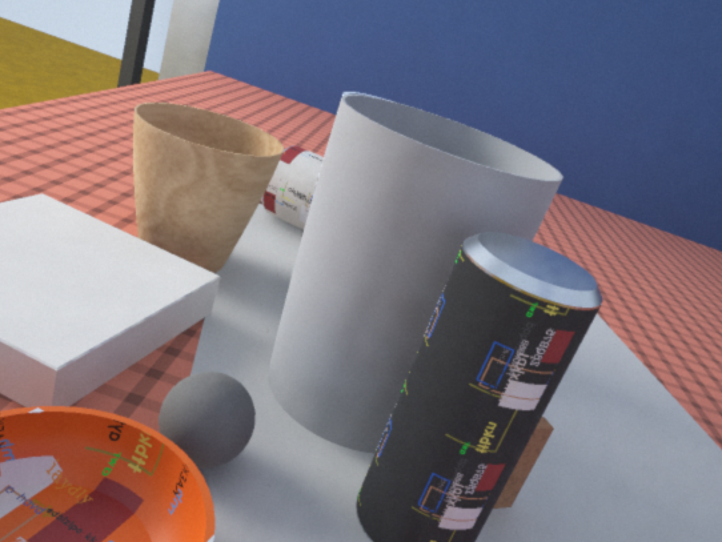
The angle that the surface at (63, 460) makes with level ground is 49°.
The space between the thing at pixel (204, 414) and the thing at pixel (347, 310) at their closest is 3.6 cm.
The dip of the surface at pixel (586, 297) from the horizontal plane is 42°.
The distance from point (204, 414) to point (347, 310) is 7.6 cm.
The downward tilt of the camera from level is 22°.
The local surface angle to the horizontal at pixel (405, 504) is 90°.
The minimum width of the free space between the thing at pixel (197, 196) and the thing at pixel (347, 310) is 6.7 cm.
